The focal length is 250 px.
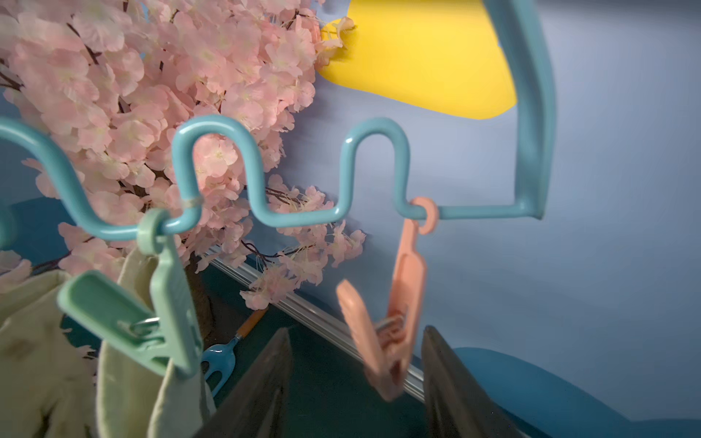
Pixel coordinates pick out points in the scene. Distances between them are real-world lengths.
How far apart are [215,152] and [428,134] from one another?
24.6 centimetres

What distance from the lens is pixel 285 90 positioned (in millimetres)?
254

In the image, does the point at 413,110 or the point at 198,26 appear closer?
the point at 198,26

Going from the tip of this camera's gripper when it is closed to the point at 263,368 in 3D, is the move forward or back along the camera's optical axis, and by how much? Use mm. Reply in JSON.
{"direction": "back", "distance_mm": 22}

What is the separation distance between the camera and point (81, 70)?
0.209m

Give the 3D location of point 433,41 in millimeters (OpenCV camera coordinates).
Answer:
(90, -165, 267)

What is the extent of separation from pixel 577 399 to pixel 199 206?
54.6cm

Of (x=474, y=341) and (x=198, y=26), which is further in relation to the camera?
(x=474, y=341)

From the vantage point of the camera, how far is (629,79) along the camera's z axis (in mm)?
217

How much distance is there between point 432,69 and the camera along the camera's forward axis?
27.9 cm

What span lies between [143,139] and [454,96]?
0.335 m

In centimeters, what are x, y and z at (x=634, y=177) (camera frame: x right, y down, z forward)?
(27.8, -2.4, 24.1)

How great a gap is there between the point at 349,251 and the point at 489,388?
347mm

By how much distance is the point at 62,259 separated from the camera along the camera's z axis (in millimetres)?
242

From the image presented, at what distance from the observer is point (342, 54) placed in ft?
1.025

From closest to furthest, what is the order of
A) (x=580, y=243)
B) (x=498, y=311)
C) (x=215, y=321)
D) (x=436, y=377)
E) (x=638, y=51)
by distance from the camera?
(x=436, y=377) → (x=638, y=51) → (x=580, y=243) → (x=498, y=311) → (x=215, y=321)

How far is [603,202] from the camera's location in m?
0.260

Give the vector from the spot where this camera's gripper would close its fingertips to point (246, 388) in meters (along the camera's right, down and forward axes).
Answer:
(-0.029, -0.004, -0.028)

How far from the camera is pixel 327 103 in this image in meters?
0.348

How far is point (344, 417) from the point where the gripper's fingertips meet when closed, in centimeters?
46.7

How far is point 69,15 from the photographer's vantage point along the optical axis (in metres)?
0.151

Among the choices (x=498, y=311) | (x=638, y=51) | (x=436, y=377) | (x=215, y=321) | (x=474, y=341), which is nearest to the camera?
(x=436, y=377)

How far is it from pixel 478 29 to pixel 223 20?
257mm

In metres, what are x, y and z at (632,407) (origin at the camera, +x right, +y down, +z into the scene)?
(0.377, 0.255, 0.330)

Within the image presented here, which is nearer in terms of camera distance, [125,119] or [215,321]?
[125,119]

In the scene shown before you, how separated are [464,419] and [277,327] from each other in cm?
55.2

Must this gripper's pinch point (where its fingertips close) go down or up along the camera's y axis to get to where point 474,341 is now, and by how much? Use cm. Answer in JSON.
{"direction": "down", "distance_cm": 16.2}
